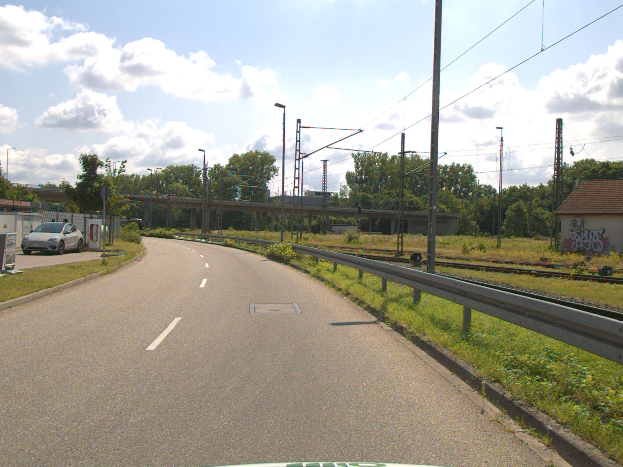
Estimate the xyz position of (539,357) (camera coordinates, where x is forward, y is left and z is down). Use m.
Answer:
(6.18, -2.23, 1.16)

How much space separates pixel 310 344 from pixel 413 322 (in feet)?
5.84

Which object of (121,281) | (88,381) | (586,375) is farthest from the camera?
(121,281)

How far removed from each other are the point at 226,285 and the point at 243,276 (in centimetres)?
335

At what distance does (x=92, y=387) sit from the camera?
6.18 meters

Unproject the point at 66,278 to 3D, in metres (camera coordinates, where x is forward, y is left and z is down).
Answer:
(18.28, 7.15, 1.26)

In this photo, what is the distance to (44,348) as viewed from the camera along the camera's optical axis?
8.20 m

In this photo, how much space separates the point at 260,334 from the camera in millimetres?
9436

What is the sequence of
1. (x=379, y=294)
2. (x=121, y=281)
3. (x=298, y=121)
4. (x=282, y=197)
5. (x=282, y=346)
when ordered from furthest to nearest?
(x=282, y=197), (x=298, y=121), (x=121, y=281), (x=379, y=294), (x=282, y=346)

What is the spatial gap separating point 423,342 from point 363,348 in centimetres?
87

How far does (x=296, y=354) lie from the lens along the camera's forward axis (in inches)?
308

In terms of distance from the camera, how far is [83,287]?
675 inches

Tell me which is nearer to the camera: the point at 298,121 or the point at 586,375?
the point at 586,375

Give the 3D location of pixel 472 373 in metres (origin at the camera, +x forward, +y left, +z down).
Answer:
(6.54, -1.66, 1.38)

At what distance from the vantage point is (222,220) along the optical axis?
66333 mm

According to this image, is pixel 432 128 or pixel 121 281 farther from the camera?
pixel 121 281

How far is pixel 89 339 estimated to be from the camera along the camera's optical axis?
29.2 feet

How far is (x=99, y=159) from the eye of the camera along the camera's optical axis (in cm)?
3944

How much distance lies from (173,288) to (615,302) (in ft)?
37.6

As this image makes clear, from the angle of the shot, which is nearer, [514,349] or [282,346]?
[514,349]

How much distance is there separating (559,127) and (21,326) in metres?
59.2

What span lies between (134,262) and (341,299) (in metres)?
17.9

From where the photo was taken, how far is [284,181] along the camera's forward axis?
151 feet
